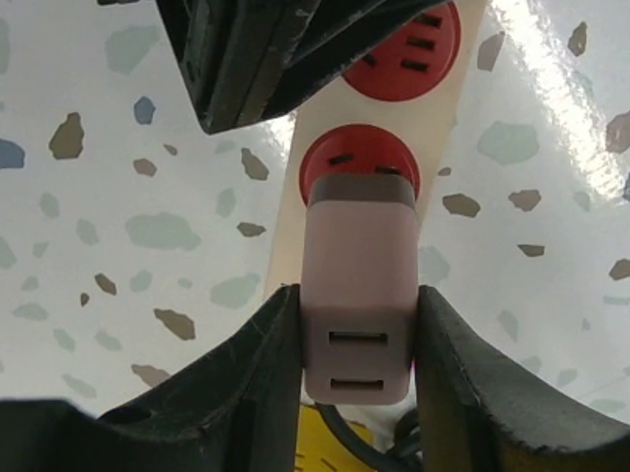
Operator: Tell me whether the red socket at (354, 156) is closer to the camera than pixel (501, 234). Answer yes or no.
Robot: Yes
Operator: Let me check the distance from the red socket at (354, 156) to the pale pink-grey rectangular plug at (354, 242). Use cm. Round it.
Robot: 5 centimetres
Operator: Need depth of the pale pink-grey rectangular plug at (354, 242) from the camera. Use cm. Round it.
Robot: 14 centimetres
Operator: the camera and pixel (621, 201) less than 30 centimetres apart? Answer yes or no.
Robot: Yes
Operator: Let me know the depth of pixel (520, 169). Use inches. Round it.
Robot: 8 inches
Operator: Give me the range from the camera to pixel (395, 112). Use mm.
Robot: 177 millimetres
